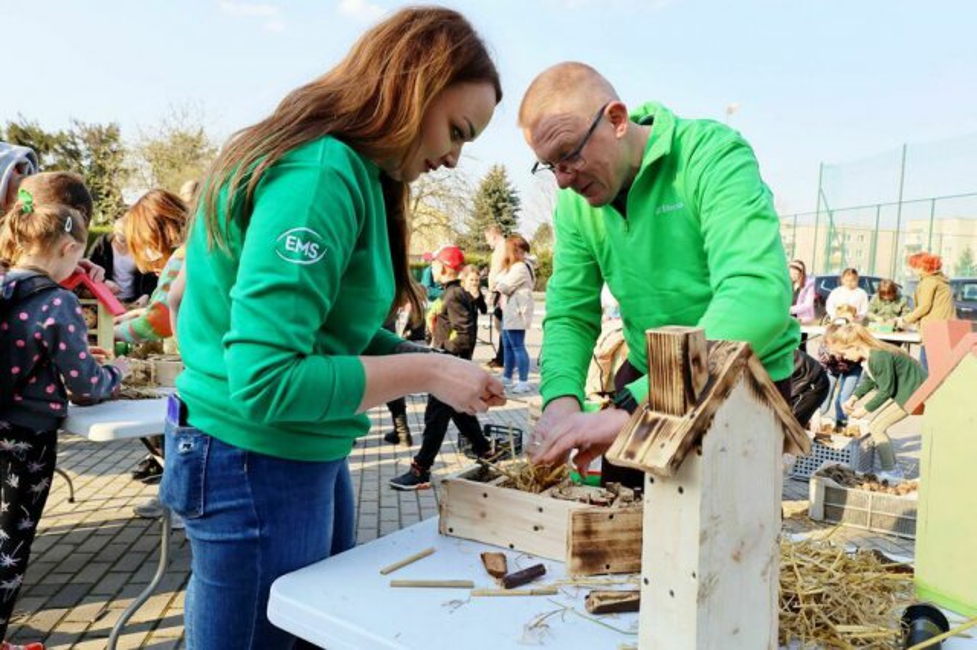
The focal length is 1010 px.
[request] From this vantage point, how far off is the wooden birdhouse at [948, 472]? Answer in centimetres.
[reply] Close to 142.5 cm.
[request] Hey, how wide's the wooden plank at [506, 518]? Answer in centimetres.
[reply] Just about 8.5 cm.
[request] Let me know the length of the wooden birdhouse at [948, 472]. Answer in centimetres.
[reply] Somewhere around 39.9 cm.
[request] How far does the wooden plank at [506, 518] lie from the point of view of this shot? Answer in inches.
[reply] 59.4 in or so.
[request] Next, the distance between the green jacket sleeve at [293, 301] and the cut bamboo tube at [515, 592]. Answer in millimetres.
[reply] Around 483 mm, point to point.
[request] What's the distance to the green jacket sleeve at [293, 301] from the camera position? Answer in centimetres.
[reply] Depth: 118.5 cm.
